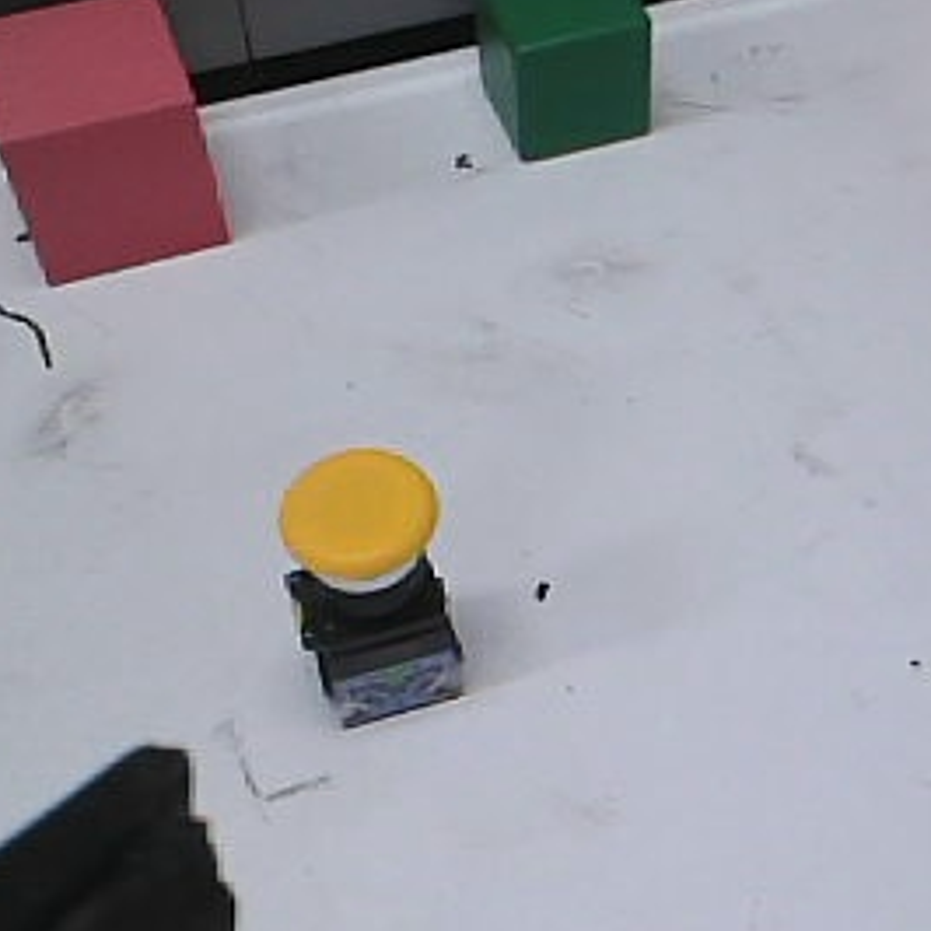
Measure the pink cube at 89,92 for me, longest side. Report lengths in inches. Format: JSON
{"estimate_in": 3.2}
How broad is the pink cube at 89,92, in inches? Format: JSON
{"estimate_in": 2.3}
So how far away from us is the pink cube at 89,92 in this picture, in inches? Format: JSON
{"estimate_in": 20.4}
